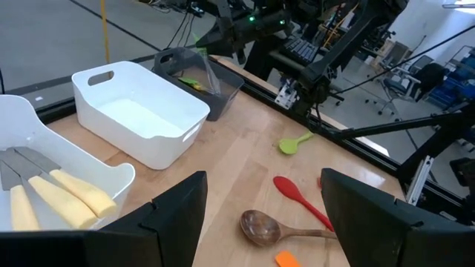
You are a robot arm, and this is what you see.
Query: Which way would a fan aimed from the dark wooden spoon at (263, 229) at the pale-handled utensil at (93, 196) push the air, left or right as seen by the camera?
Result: left
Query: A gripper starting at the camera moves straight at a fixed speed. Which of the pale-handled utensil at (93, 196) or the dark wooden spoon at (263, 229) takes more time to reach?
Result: the dark wooden spoon
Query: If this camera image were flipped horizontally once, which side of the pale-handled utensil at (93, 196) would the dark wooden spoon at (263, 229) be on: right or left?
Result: left
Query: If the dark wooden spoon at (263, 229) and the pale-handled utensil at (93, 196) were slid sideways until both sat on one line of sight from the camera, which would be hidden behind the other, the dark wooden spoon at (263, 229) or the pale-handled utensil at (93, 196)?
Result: the dark wooden spoon
